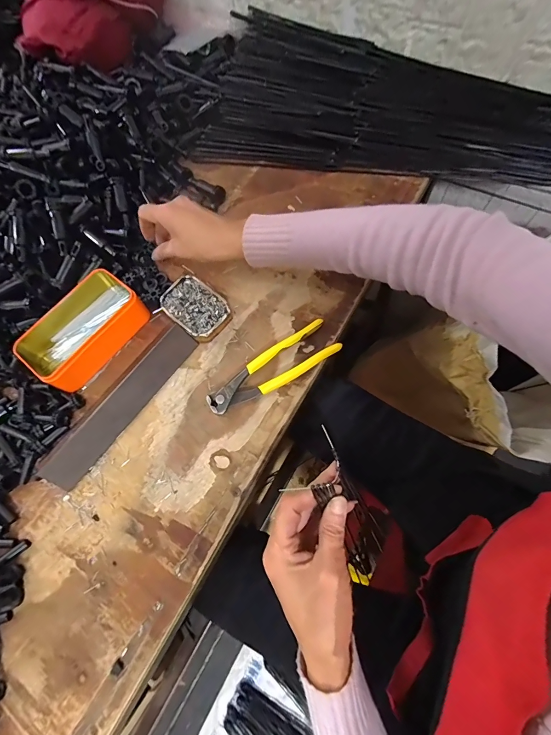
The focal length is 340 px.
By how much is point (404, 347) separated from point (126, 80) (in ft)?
2.056

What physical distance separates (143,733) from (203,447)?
847 millimetres

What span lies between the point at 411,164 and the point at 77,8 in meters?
0.538

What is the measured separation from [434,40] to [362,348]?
0.755m

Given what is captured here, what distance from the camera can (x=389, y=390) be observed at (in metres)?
0.838

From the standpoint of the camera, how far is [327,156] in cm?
50.3

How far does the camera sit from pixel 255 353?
0.426 m

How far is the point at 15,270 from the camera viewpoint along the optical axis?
44.8 centimetres

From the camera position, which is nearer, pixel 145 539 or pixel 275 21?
pixel 145 539

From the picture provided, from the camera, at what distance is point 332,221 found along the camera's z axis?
35.9 cm

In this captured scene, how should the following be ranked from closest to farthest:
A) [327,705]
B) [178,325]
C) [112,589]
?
[327,705], [112,589], [178,325]

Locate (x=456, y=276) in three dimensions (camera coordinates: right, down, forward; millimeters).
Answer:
(167, -84, 318)

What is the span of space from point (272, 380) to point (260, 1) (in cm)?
60.4

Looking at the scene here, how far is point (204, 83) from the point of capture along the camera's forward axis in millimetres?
537

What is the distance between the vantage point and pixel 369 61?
50.0 centimetres

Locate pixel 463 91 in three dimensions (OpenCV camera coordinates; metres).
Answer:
(0.259, -0.379, 0.474)

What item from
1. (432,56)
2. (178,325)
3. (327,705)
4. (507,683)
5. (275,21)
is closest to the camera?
(507,683)

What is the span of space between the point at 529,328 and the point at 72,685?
0.504 metres

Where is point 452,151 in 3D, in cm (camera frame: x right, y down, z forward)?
(24.7, -30.1, 48.0)

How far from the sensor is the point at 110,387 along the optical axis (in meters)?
0.424

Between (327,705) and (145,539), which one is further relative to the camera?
(145,539)

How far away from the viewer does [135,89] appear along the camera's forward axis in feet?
1.803

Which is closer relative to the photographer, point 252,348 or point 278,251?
point 278,251
